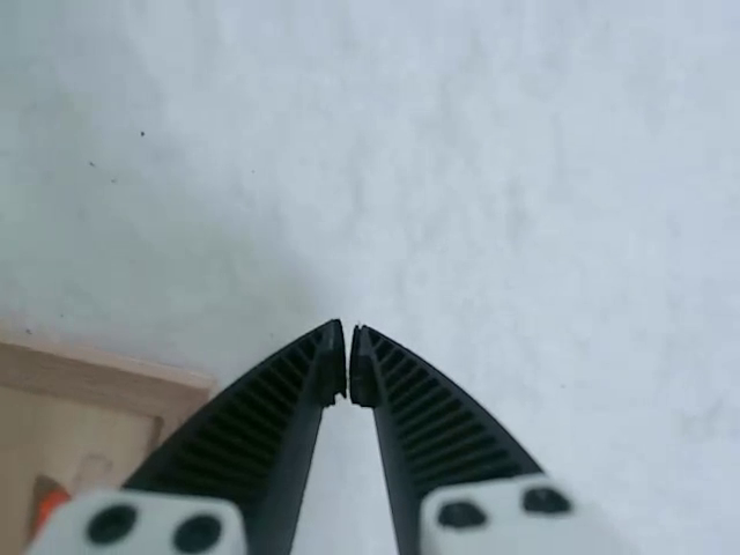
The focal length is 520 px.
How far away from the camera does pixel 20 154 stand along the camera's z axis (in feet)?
0.426

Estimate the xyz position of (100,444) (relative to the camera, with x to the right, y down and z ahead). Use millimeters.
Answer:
(-75, 44, 139)

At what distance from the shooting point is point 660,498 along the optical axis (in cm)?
15.3

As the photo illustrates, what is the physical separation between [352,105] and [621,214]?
78mm

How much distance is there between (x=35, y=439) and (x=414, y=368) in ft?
0.345

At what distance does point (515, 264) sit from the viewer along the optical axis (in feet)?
0.466

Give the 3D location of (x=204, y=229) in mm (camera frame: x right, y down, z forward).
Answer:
(-46, -13, 135)

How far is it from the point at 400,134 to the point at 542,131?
3.8cm

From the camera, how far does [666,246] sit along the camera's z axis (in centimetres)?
14.4

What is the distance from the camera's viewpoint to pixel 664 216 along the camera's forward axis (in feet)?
0.470

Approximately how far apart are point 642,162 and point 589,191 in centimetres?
1.6

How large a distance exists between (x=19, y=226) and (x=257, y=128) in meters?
0.065

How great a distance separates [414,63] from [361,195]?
0.036 meters

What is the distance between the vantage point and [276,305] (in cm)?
13.9

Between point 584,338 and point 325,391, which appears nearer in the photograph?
point 325,391

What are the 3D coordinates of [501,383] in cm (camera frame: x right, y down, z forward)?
(3.3, 2.9, 14.6)

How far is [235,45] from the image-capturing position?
130mm

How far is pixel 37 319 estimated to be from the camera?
135 mm

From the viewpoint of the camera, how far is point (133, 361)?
13.8cm
